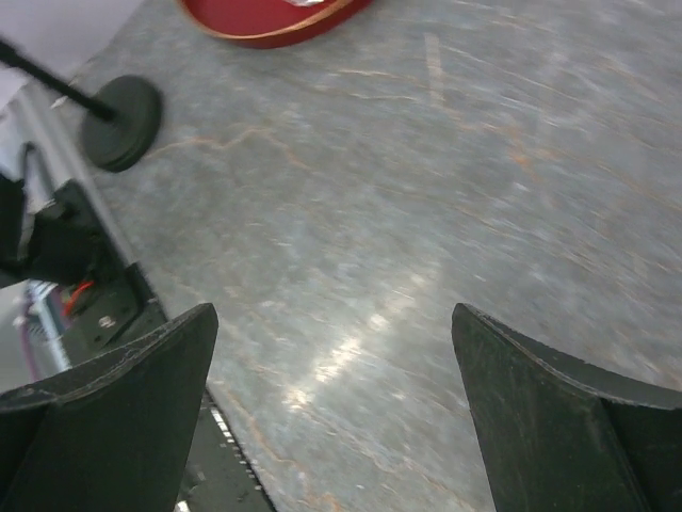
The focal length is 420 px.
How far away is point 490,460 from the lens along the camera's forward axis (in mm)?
114

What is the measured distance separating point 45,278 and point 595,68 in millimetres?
479

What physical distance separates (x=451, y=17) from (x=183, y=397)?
0.347 metres

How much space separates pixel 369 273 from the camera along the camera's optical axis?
0.312 metres

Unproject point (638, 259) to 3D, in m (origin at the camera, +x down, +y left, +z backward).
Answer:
(0.002, -0.181, -0.249)

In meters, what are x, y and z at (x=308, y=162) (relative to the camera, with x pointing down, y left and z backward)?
(-0.080, 0.026, -0.356)

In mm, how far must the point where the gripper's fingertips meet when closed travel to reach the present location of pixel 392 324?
155

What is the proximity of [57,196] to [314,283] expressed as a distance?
1.113 ft

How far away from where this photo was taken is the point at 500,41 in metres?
0.315

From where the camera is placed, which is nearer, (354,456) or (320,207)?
(354,456)

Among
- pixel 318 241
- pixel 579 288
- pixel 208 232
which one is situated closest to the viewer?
pixel 579 288

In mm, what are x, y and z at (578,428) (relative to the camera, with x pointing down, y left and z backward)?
(30, -42, -72)

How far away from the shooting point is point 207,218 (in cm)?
38.5

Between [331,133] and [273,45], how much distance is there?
11.8 cm

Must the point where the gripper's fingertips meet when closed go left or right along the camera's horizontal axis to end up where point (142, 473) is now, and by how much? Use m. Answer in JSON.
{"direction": "left", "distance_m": 0.043}

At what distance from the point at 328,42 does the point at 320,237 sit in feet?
0.608

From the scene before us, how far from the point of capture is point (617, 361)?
0.241m

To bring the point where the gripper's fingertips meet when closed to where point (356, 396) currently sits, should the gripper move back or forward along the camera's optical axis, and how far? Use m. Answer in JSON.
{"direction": "forward", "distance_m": 0.146}

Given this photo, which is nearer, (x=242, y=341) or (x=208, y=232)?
(x=242, y=341)

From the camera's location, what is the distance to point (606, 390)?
0.244 ft

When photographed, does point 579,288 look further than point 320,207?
No

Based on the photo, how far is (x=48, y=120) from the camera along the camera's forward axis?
1.717ft

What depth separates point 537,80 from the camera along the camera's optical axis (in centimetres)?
29.7

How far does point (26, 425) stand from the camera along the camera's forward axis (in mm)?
60

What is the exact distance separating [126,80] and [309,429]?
0.413 metres

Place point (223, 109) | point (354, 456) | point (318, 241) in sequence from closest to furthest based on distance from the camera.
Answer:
point (354, 456), point (318, 241), point (223, 109)

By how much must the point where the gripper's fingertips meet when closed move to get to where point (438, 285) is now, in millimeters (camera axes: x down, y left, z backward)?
(-1, -71, -142)
